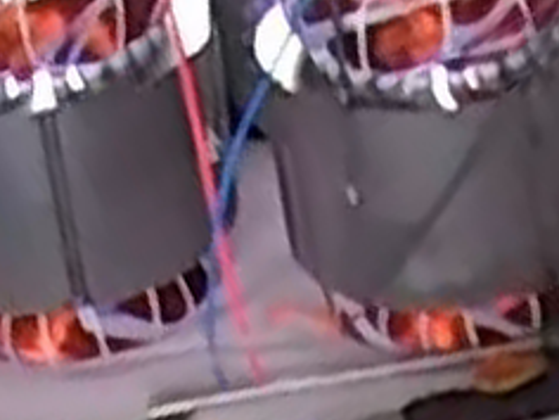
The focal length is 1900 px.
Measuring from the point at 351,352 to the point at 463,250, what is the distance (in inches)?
3.03

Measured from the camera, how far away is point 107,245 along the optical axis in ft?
2.752

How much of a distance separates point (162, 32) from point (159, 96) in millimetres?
28

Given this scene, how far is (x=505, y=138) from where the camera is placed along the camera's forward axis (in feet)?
2.537

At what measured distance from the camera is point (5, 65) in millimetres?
796

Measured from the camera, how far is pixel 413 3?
757 mm

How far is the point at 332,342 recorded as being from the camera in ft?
2.799

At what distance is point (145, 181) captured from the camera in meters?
0.840

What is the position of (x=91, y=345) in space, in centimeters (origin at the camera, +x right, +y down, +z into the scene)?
(-8.6, 6.2, 88.6)

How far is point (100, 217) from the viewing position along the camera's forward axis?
32.71 inches

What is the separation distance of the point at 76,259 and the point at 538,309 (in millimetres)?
201

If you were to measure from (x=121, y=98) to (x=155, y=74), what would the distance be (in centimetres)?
2.2

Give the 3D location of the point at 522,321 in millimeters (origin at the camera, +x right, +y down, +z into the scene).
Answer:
(108, 50, 842)

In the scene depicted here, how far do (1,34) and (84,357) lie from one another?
173 millimetres

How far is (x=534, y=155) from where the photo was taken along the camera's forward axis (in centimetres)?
78.9

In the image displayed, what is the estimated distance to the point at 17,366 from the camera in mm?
890

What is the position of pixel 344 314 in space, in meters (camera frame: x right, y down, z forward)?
(0.029, 0.047, 0.853)
